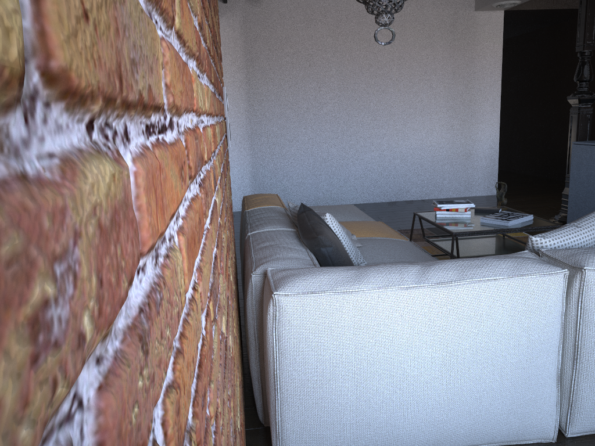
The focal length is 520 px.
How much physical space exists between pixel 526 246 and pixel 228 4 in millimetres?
5328

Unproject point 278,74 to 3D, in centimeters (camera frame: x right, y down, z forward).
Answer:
(-24, -192, 651)

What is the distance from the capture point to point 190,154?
1.55ft

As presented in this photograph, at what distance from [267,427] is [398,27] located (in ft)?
19.0

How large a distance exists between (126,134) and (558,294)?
182cm

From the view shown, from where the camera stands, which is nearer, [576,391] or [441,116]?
[576,391]

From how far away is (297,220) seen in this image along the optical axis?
2508 millimetres

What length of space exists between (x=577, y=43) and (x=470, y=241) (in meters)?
2.58

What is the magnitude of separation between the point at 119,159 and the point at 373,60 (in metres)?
6.84

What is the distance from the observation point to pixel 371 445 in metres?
1.76

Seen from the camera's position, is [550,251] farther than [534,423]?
Yes

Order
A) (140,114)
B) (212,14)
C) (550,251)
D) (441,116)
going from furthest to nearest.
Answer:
1. (441,116)
2. (550,251)
3. (212,14)
4. (140,114)

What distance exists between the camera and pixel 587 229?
210cm

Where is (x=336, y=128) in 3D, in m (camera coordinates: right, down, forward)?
(0.51, -1.28, 6.73)

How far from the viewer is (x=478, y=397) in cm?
174

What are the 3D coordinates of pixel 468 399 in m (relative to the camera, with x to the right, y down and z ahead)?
(0.57, 0.58, 1.73)

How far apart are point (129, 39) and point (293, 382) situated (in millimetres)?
1579

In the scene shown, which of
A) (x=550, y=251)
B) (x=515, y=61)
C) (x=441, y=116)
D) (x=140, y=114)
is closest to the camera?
(x=140, y=114)

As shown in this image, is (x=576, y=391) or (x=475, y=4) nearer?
(x=576, y=391)

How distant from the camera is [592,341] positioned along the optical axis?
1785mm

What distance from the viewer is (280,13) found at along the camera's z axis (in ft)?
20.9

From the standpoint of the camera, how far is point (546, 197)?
6.82m

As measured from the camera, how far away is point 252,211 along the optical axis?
10.4 feet
